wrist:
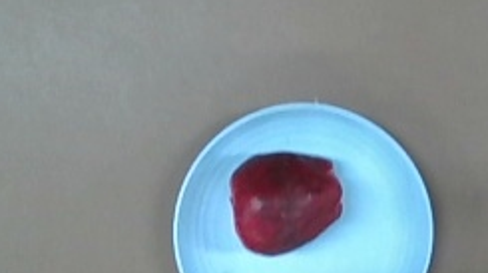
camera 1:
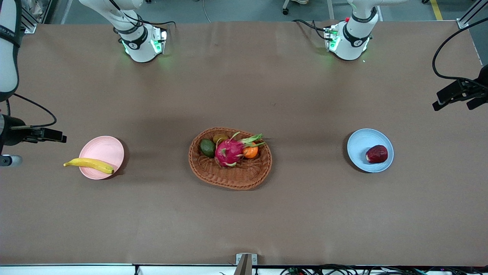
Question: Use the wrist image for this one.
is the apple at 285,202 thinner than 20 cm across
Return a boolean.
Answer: true

